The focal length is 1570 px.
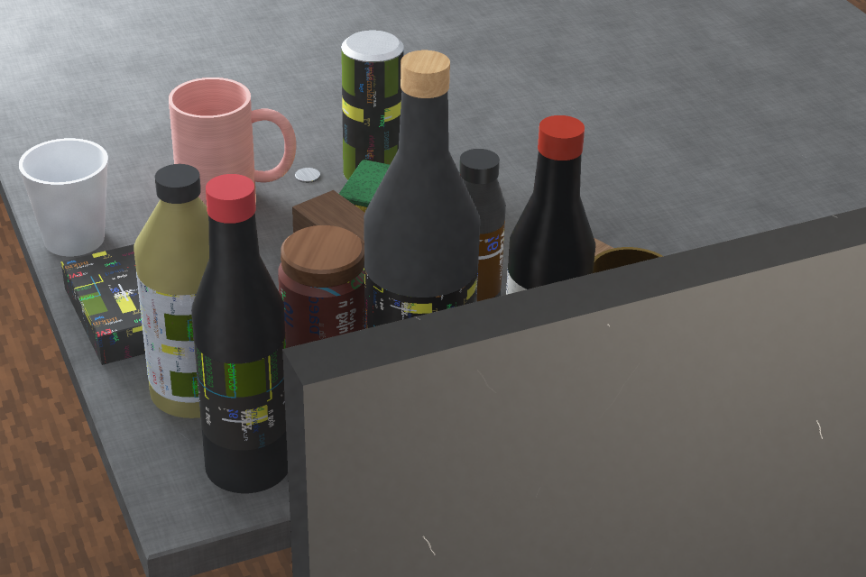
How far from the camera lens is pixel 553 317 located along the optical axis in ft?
1.724

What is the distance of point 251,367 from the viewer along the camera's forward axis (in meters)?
1.014

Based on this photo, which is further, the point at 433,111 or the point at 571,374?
the point at 433,111

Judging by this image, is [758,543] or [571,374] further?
[758,543]

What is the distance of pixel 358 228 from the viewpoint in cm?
124.5

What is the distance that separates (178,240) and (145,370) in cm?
16.1

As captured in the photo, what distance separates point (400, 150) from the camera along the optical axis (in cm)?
98.5

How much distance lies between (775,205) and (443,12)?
1.538 feet

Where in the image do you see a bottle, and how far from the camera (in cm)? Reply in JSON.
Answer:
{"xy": [172, 287], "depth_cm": 107.0}

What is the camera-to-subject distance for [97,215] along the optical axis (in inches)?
50.74

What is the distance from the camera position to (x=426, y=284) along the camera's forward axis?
1007mm

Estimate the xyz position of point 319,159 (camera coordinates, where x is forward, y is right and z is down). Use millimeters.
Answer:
(1432, -103, -118)

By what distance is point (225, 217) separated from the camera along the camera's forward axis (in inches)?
37.84

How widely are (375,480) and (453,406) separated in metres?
0.037

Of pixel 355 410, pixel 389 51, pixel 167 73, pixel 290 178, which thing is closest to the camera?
pixel 355 410

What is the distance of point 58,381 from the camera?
2.499 metres

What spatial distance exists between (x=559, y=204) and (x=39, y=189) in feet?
1.474

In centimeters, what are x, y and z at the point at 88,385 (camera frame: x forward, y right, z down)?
(116.7, -25.6, 7.2)
